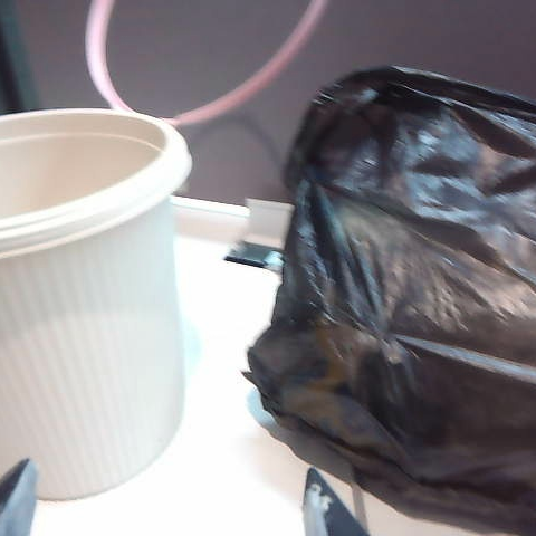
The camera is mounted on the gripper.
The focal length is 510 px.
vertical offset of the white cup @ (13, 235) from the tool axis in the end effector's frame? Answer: Down: 4.2 cm
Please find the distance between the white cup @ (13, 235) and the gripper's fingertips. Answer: Approx. 20.0 cm
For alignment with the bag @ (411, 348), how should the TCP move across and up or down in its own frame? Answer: Right: 13.6 cm, down: 14.4 cm
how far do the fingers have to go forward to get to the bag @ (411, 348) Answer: Approx. 20.3 cm
